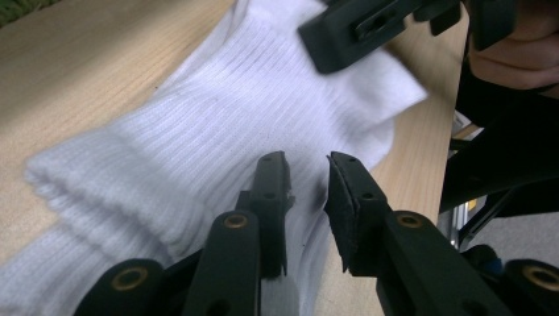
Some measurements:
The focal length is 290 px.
### Would you say the spot at pixel (24, 170) is behind the spot at pixel (166, 63), depth-wise, from the camera's view?
(1) No
(2) Yes
(1) No

### The spot at pixel (15, 13) vs the spot at pixel (398, 102), which is nearer the lens?
(1) the spot at pixel (15, 13)
(2) the spot at pixel (398, 102)
(1) the spot at pixel (15, 13)

### What's the distance from my viewpoint to the spot at pixel (156, 79)?
(1) 9.1in
(2) 4.5in
(2) 4.5in

### Distance of the spot at pixel (174, 167) from the lens?
(1) 7.2in
(2) 3.4in
(2) 3.4in

